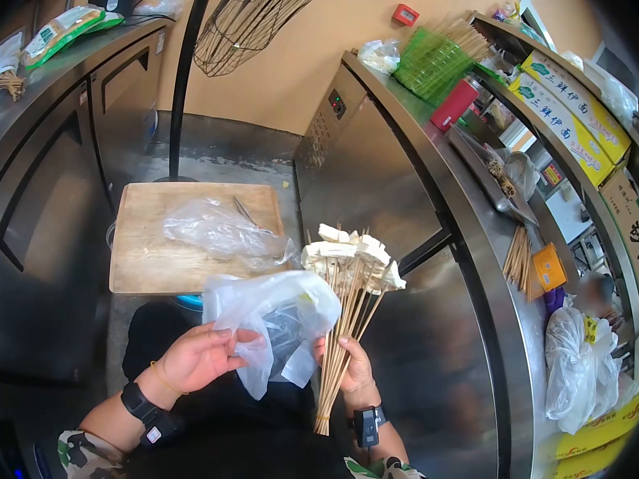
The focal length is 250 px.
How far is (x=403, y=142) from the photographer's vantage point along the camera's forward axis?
55.8cm

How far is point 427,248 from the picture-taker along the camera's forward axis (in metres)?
0.482

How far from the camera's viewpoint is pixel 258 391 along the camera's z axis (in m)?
0.325

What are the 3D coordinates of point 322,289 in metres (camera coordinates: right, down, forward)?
(0.004, 0.062, 0.301)

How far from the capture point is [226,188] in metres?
0.699

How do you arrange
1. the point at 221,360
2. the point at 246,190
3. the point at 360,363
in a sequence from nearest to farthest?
the point at 221,360
the point at 360,363
the point at 246,190

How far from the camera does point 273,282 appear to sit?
1.020ft

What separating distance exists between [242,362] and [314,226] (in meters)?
0.735

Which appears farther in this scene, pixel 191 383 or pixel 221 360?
pixel 221 360

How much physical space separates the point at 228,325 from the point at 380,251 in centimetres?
27.3

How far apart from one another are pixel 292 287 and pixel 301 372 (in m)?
0.172

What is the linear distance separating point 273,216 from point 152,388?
58.1cm

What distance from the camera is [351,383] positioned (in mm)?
356

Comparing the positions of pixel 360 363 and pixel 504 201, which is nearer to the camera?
pixel 360 363

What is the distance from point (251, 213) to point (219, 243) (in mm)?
215

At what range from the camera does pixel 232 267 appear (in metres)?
0.591

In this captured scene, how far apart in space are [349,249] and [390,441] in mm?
336

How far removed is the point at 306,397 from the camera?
43.9 centimetres

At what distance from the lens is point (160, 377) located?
21.1 centimetres

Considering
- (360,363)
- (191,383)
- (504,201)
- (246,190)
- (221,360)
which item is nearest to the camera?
(191,383)

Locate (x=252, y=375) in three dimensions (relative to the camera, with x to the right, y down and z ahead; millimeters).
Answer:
(-100, 208, 324)

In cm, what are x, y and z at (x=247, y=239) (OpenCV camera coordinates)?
(-15.6, 0.0, 52.1)
